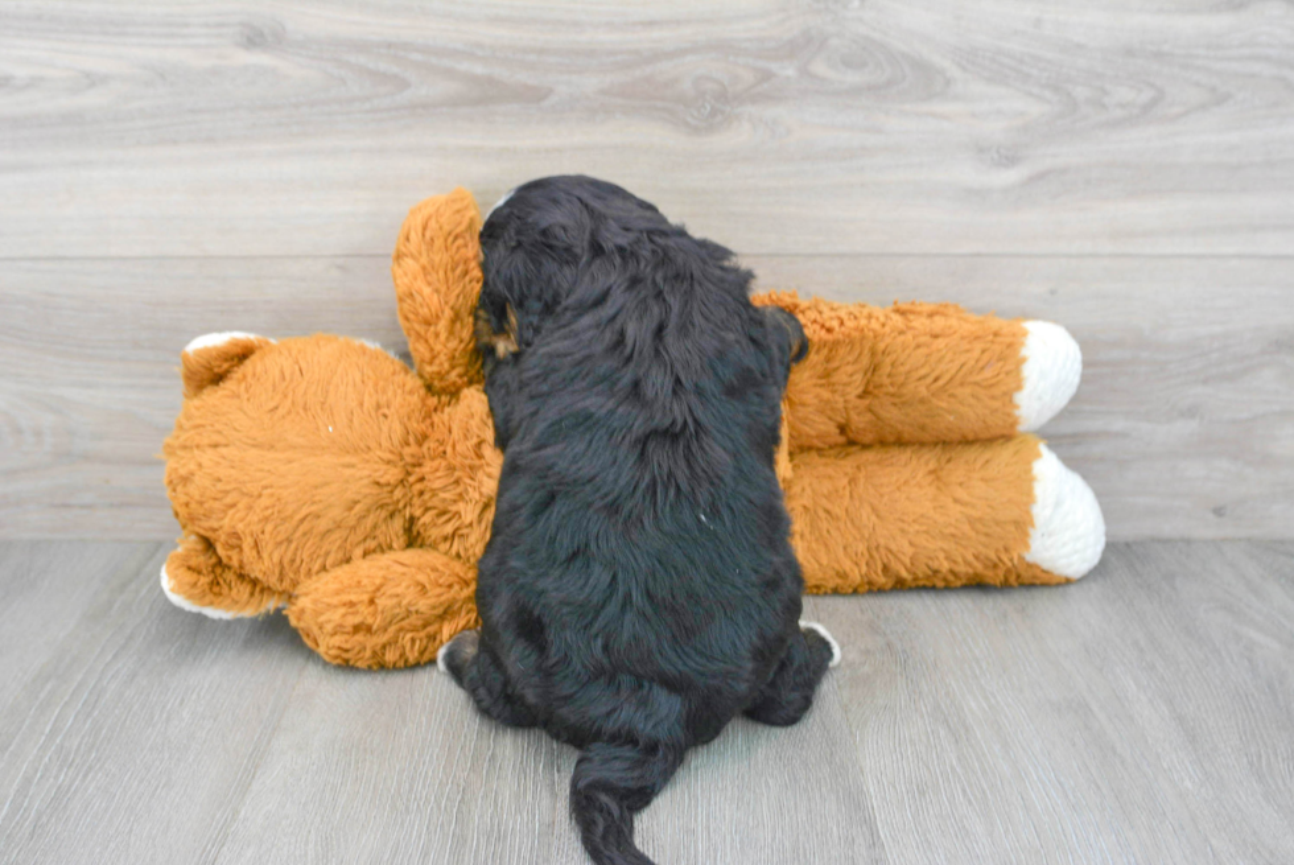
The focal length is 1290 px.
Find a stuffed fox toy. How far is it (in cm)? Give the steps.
Pixel: (425, 460)
Opposite edges: (168, 473), (1072, 473)
Size in the image = 1072 - 168 = 904 px
True size: about 54.0 cm
Distance = focal length * true size / size in the image = 1290 * 54.0 / 904 = 77.1 cm
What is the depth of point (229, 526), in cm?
74.3
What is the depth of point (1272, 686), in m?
0.768
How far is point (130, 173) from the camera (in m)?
0.803
